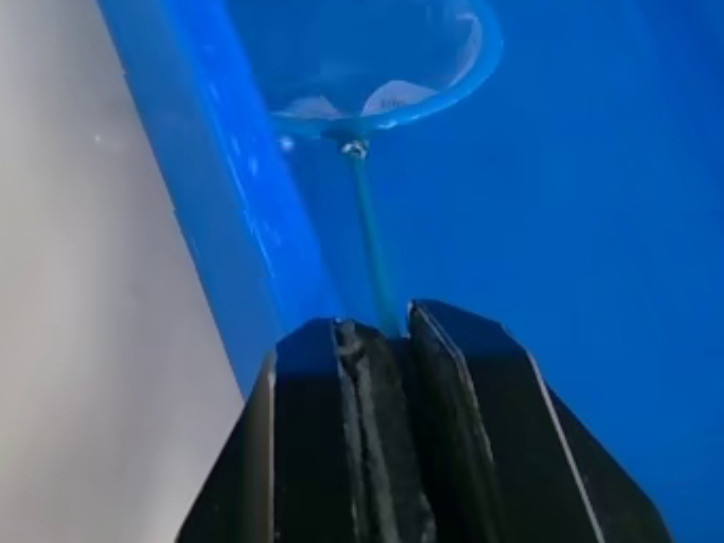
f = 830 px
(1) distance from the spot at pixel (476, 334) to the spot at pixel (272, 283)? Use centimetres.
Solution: About 3.7 cm apart.
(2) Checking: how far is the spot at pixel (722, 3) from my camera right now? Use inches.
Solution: Maybe 9.6 in.
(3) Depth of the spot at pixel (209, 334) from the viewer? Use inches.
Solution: Looks like 7.1 in.
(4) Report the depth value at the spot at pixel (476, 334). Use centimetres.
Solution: I'd say 7.7 cm.
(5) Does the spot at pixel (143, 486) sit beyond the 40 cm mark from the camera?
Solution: Nope.
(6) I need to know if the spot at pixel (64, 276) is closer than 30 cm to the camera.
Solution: Yep.
